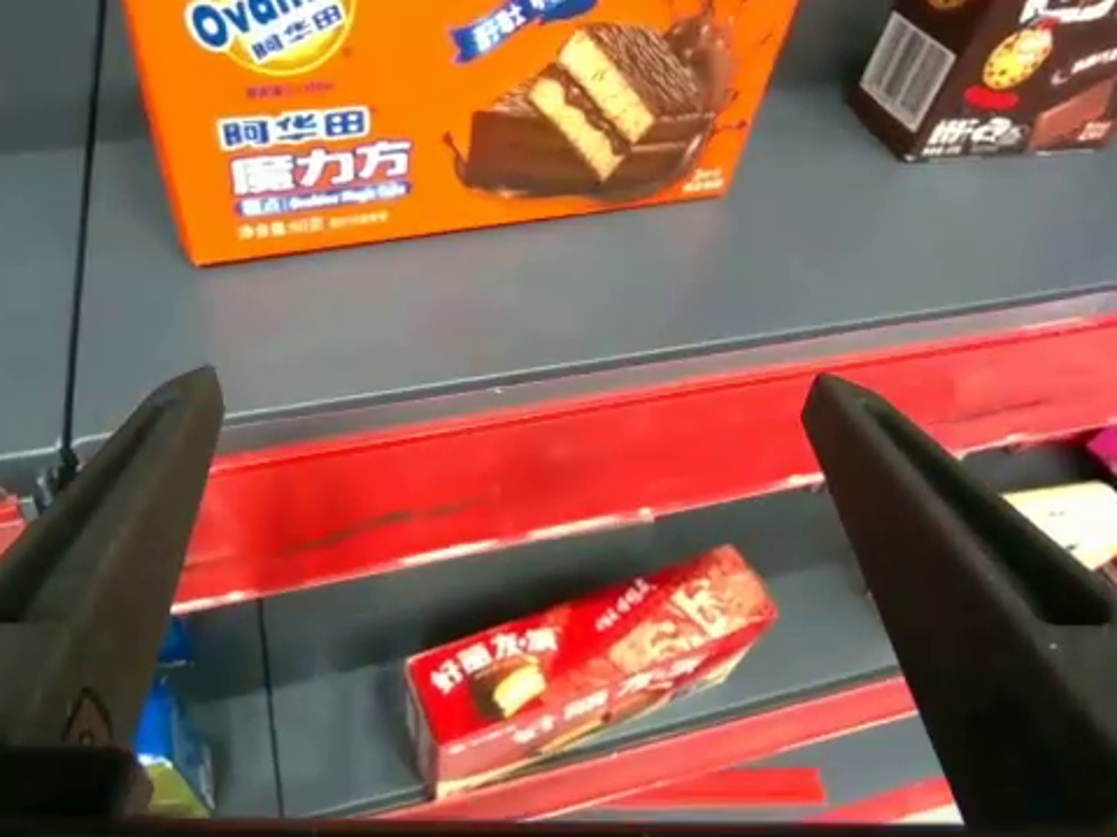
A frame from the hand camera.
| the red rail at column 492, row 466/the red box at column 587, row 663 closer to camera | The red rail |
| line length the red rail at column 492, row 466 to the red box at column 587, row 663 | 30.5 cm |
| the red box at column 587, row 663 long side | 23.8 cm |
